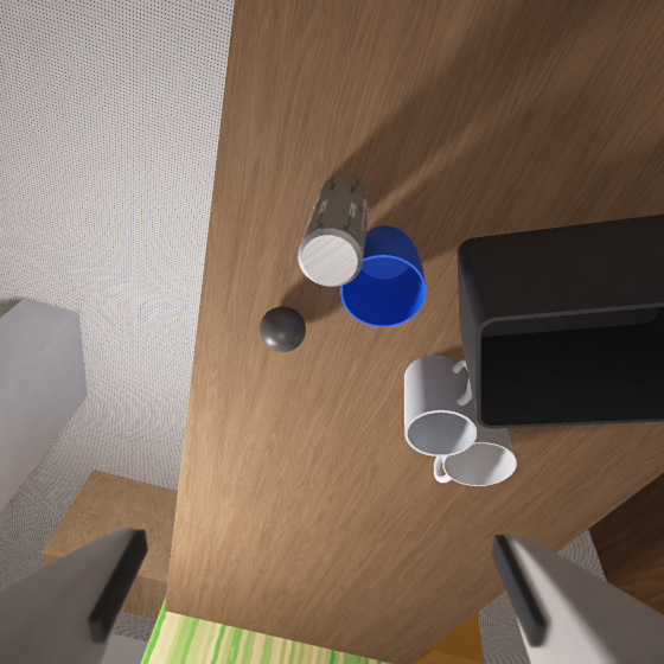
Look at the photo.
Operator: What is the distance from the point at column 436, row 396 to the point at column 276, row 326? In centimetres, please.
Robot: 20.3 cm
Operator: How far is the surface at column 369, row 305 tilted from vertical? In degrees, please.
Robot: 3°
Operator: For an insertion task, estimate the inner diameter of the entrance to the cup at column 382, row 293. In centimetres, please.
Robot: 7.8 cm
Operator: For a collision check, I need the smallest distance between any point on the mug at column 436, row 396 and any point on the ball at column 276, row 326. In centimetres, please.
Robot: 14.6 cm
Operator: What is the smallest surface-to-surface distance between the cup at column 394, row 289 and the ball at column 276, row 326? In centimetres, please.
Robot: 8.4 cm
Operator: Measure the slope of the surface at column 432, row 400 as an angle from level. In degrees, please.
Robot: 89°
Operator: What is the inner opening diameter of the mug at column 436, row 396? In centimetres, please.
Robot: 7.7 cm
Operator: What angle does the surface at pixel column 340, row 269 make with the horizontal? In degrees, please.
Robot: 0°
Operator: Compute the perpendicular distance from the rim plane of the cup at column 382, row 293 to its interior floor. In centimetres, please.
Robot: 7.8 cm
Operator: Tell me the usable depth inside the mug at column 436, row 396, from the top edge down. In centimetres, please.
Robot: 9.5 cm
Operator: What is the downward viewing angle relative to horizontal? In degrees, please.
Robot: 52°
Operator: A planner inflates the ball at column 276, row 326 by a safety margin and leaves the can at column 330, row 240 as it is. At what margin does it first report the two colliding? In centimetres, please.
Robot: 11.6 cm
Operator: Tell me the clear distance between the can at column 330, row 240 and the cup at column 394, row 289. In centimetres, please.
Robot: 0.7 cm
